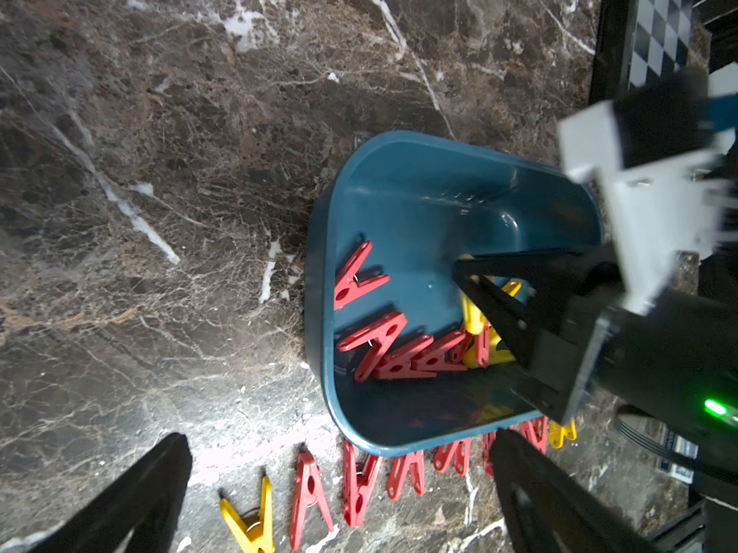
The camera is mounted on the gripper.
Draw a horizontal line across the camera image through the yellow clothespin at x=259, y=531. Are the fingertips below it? nope
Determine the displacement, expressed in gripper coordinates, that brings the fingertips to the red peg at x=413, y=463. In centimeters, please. 6cm to the right, 15cm down and 9cm forward
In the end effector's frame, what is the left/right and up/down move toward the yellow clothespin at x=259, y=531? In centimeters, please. 5cm to the left and 14cm down
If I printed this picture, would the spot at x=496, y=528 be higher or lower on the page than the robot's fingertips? lower
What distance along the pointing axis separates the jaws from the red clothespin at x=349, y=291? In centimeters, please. around 12cm
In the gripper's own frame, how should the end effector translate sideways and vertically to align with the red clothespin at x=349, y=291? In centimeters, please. 1cm to the right and 2cm down
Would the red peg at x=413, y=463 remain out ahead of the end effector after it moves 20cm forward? nope
